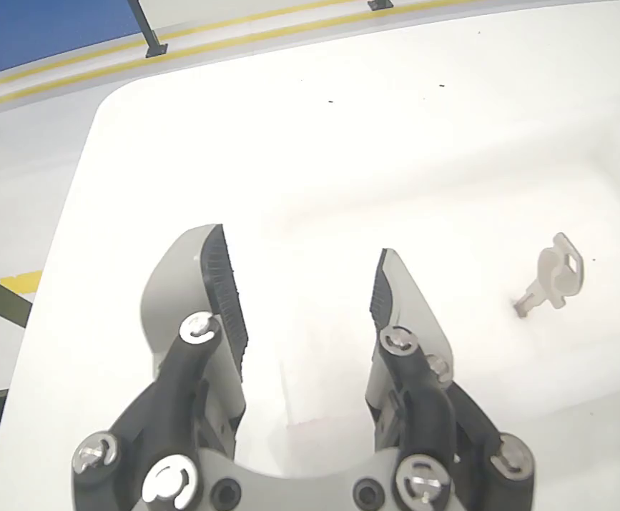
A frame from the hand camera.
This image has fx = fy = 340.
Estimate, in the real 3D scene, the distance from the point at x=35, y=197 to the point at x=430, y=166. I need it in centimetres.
194.2 centimeters.
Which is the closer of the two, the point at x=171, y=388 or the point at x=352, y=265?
The point at x=171, y=388.
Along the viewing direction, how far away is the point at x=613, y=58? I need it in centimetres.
32.3 centimeters.
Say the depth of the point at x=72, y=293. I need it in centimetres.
22.7 centimeters.
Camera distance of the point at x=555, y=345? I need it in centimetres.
16.6 centimeters.
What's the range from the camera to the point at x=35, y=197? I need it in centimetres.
154.4 centimeters.
